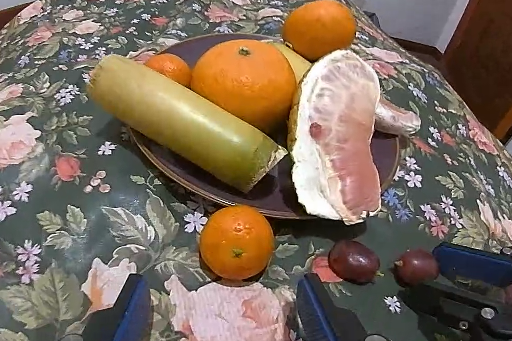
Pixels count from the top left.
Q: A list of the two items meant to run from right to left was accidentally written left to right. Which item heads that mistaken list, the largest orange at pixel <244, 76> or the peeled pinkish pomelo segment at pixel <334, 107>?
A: the largest orange
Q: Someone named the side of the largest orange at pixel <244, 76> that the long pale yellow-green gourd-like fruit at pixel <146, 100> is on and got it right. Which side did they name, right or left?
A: left
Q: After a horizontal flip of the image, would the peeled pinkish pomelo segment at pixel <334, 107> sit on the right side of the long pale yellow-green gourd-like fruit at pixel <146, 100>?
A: no
